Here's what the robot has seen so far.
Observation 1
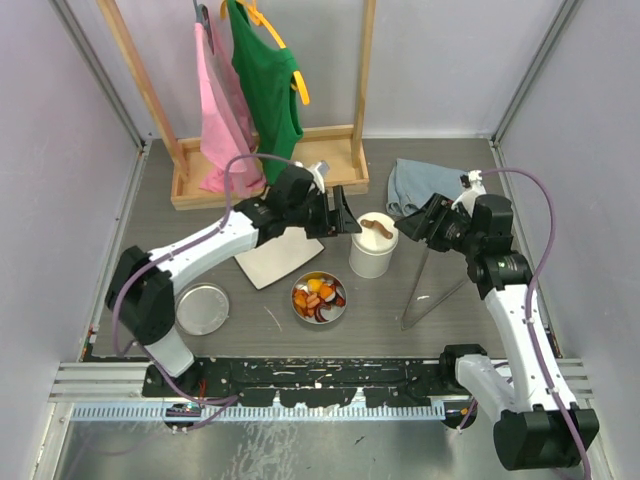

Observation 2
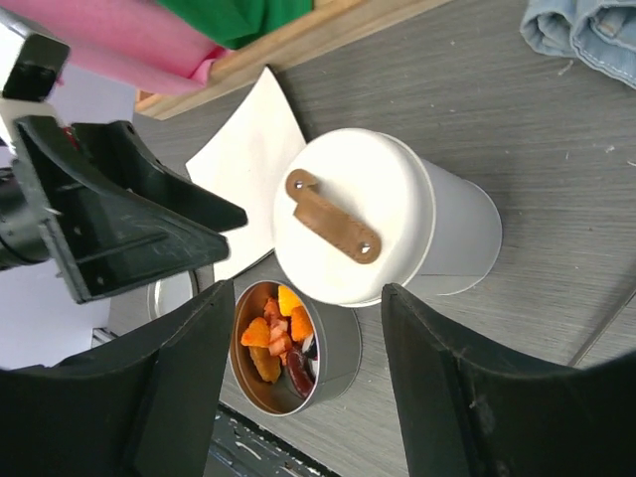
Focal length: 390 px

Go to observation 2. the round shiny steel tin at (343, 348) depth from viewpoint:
0.372 m
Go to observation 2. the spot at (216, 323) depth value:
0.122 m
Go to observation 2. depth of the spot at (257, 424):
0.487 m
